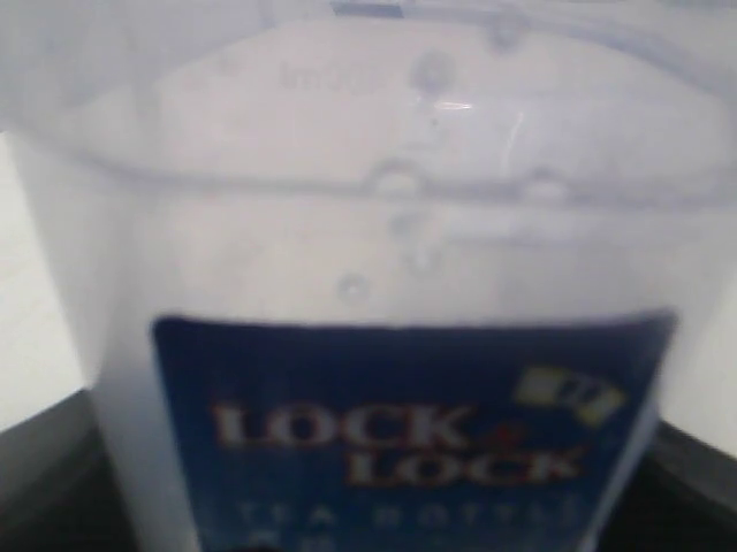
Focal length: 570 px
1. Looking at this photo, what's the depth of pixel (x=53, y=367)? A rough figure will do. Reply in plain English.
The z-distance from the camera to pixel (x=53, y=367) is 21 cm.
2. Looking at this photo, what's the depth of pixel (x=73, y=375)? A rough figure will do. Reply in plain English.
The z-distance from the camera to pixel (x=73, y=375) is 20 cm.
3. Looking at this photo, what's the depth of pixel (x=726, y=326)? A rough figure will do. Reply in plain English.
The z-distance from the camera to pixel (x=726, y=326) is 21 cm.
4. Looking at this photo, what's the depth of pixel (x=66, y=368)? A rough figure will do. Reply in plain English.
The z-distance from the camera to pixel (x=66, y=368) is 21 cm.
